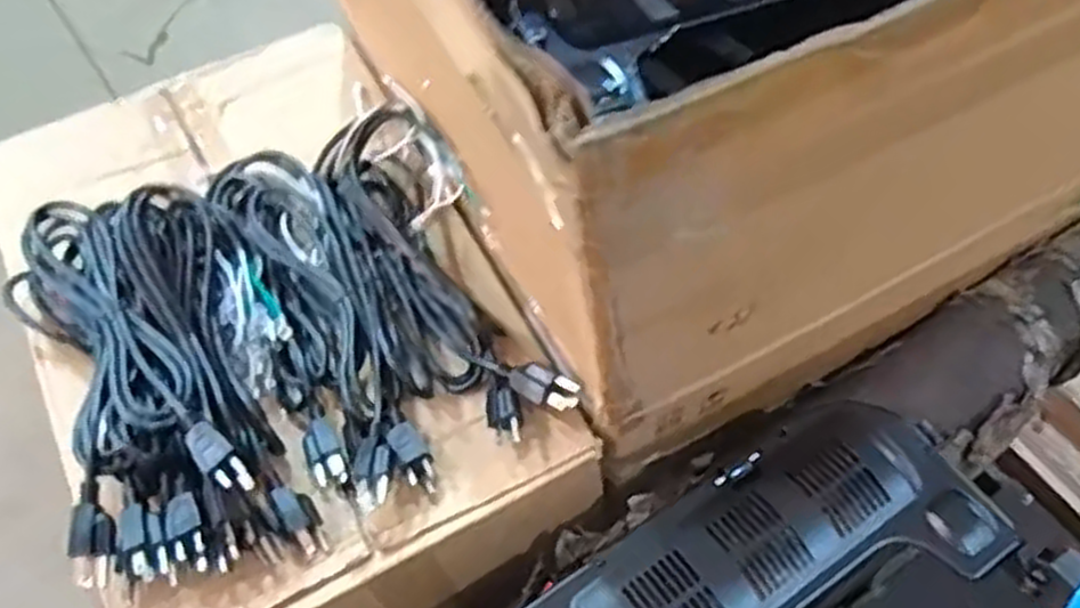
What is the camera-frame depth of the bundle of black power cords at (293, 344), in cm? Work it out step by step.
Opposite edges: (65, 549), (579, 394)
Real size across the line of sight ≈ 41.4 cm
Apparent size = sqrt((579 - 65)^2 + (549 - 394)^2) = 537 px
Focal length ≈ 900 px
Depth = focal length * real size / apparent size = 900 * 41.4 / 537 = 69.4 cm
